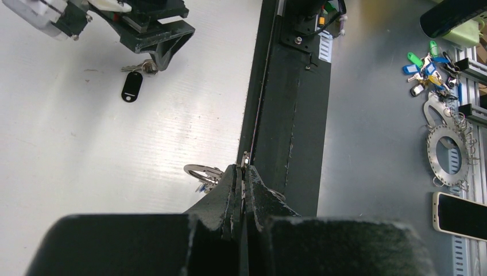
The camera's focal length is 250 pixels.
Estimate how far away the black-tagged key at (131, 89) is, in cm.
37.5
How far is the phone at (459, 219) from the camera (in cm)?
53.4
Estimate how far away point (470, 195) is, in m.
0.55
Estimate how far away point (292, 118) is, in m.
0.44
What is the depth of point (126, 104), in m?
0.35
